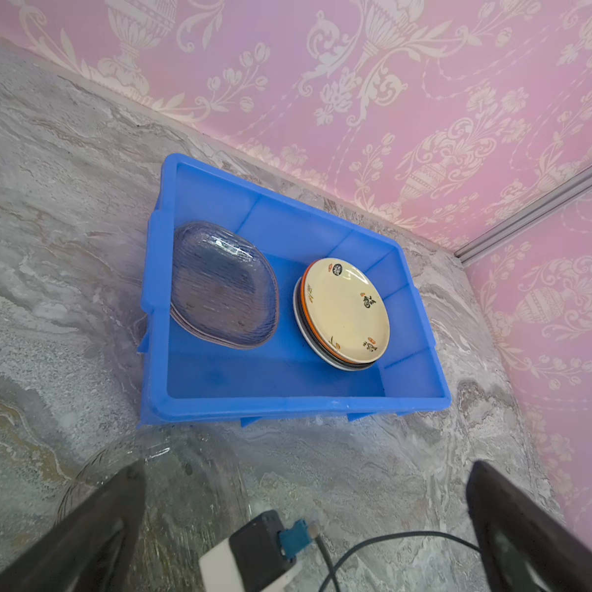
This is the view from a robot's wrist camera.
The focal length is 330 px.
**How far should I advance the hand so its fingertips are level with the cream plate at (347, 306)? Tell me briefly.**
Estimated 14.4 inches.

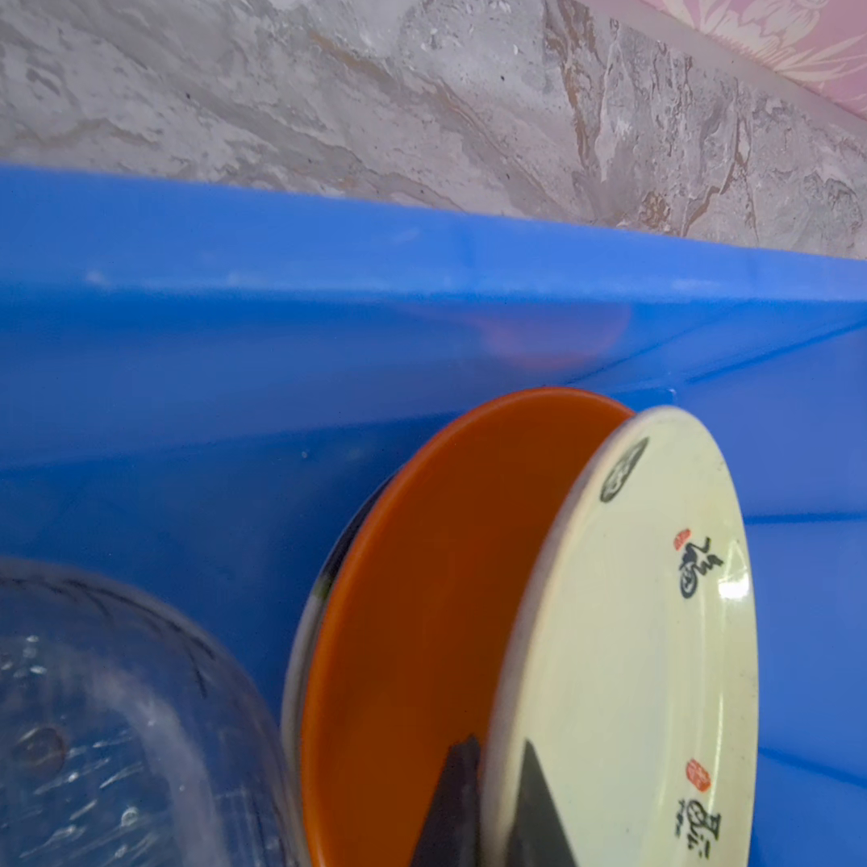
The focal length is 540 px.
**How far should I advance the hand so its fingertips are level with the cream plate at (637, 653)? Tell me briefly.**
Estimated 2.0 inches.

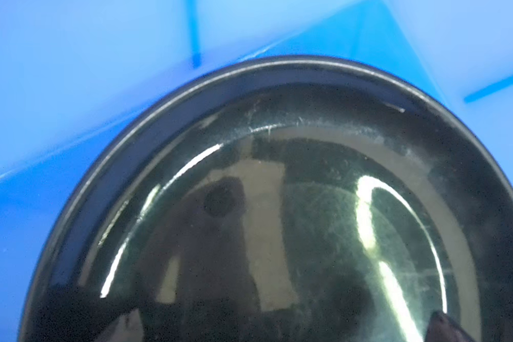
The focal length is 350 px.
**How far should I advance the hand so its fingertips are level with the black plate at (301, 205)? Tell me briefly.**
Estimated 1.0 inches.

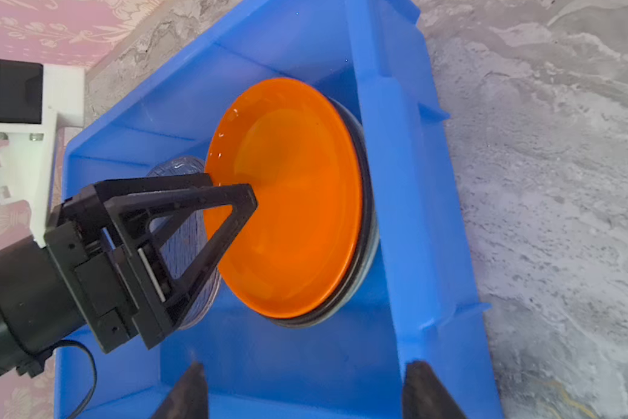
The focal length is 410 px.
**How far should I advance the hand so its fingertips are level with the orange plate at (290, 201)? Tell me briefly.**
Estimated 6.8 inches.

